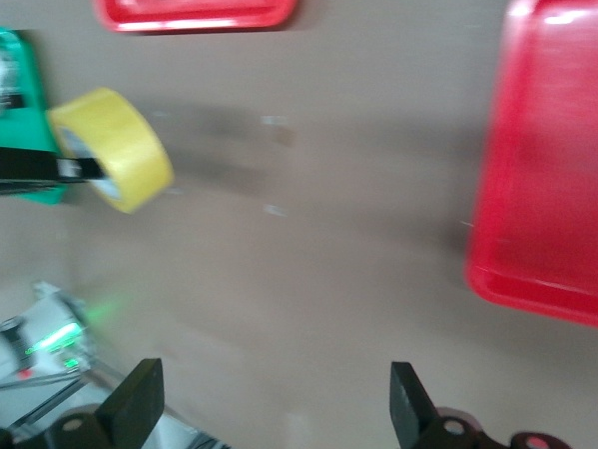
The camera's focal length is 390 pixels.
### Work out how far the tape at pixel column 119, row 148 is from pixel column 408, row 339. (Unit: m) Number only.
0.444

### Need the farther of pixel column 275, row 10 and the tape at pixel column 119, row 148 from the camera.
pixel column 275, row 10

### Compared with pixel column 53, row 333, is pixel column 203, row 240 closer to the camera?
Yep

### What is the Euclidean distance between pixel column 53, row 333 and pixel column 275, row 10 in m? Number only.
0.924

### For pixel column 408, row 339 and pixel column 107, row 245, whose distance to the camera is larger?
pixel column 107, row 245

